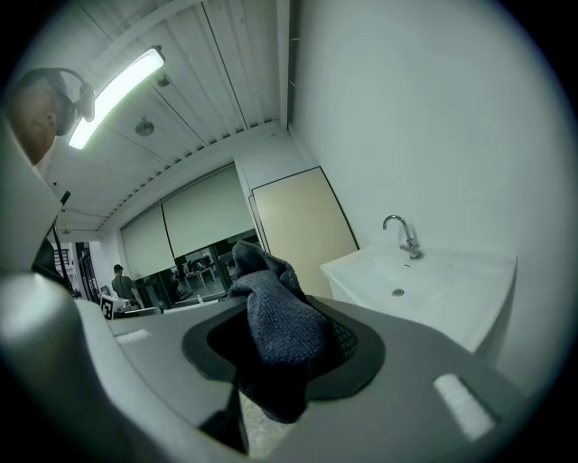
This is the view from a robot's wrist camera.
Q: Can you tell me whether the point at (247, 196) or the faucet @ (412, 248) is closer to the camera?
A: the faucet @ (412, 248)
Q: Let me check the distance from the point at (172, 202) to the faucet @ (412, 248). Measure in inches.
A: 142 inches
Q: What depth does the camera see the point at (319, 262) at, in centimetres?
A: 146 centimetres
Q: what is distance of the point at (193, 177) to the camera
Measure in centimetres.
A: 222 centimetres
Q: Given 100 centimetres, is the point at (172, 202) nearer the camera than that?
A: nope
